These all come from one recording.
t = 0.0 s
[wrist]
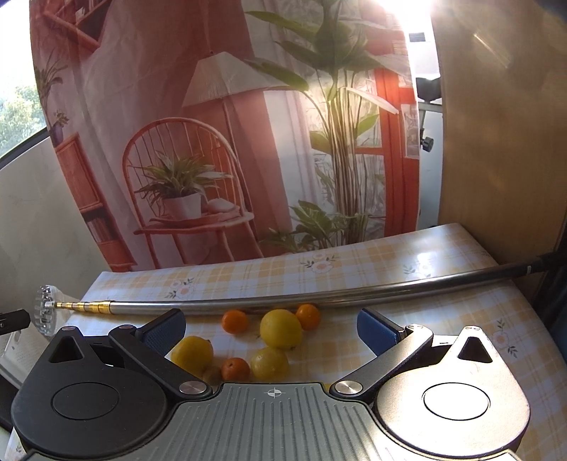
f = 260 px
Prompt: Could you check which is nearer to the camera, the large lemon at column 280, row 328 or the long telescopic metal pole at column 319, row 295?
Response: large lemon

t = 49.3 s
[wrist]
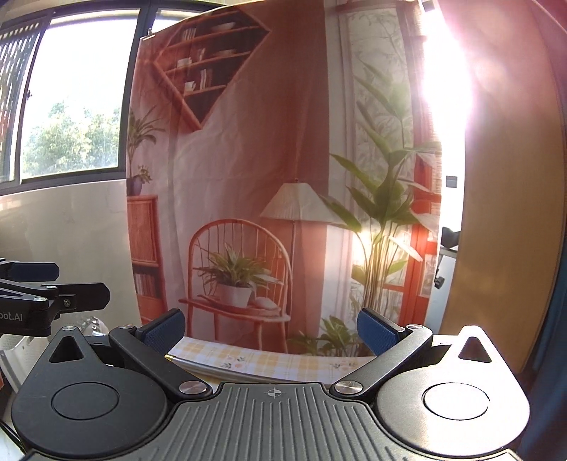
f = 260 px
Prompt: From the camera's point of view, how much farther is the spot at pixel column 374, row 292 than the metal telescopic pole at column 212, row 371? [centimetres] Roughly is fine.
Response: 28

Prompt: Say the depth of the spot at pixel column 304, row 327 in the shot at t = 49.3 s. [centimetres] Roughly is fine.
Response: 95

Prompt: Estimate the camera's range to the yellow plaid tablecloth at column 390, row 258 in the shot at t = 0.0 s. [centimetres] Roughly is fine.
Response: 45

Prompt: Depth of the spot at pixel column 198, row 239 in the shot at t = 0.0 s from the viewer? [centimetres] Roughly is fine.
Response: 87

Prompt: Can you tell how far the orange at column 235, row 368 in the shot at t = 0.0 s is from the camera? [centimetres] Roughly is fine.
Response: 31

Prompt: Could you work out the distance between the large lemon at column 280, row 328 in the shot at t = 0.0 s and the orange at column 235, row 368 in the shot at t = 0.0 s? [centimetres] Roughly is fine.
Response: 8

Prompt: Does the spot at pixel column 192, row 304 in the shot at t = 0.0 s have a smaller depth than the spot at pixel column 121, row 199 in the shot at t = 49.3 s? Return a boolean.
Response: True

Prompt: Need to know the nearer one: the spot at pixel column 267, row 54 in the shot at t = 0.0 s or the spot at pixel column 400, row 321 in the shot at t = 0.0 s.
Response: spot at pixel column 400, row 321 in the shot at t = 0.0 s

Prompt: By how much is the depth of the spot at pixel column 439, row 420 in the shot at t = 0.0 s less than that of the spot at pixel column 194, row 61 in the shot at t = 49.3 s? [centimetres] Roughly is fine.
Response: 77

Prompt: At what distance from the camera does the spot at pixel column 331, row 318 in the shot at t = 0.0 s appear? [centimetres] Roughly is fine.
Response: 37

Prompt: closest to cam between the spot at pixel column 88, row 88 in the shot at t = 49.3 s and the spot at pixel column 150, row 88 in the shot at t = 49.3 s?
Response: spot at pixel column 150, row 88 in the shot at t = 49.3 s

